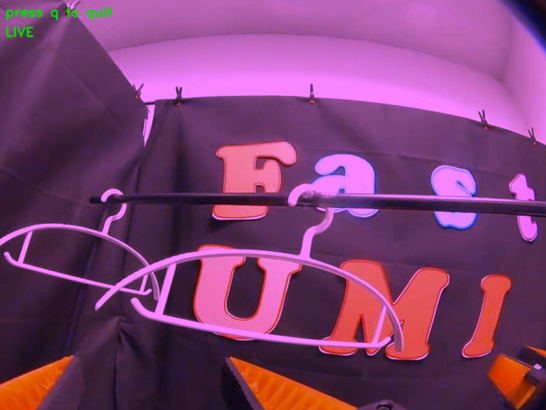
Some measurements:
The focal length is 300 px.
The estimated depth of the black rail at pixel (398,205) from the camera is 12.1 in.
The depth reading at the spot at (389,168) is 35.3 in.
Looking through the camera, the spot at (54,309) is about 22.9 in away.
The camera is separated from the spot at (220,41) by 86.5 in.
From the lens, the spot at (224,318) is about 31.5 in away.
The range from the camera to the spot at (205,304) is 32.6 in.
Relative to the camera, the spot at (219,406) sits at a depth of 27.2 in.
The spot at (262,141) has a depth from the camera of 40.4 in.
